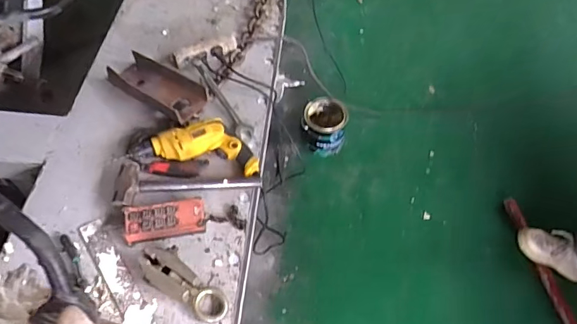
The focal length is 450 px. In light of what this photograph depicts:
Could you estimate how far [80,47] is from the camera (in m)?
1.68

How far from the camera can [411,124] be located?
1.78 m

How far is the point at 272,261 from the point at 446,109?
0.91 metres

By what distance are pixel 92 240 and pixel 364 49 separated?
1.51 metres

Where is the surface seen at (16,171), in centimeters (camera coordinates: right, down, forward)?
(-64.8, 2.3, 106.1)

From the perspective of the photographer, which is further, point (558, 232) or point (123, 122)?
point (558, 232)

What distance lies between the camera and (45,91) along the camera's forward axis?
1.57m

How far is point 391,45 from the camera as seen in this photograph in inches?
81.62

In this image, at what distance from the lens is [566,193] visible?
141.2 cm

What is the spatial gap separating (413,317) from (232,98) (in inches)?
32.19

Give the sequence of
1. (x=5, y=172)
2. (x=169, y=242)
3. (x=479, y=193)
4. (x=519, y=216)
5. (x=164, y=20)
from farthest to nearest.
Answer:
(x=479, y=193) > (x=519, y=216) > (x=164, y=20) > (x=5, y=172) > (x=169, y=242)

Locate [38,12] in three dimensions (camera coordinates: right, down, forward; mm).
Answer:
(-462, -276, 824)

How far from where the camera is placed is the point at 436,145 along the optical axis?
5.622 ft

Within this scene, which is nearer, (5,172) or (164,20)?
(5,172)

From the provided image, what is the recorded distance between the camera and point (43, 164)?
3.387ft

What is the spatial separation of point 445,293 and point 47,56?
1605 mm

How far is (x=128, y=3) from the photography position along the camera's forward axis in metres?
1.36

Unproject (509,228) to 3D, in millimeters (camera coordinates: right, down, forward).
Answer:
(742, 224, 1497)

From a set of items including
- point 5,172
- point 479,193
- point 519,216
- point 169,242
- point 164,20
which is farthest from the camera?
point 479,193

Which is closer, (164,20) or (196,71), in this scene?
(196,71)

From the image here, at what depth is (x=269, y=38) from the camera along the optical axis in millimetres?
1291

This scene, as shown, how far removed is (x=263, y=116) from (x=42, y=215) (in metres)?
0.54

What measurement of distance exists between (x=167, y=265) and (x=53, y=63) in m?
1.18
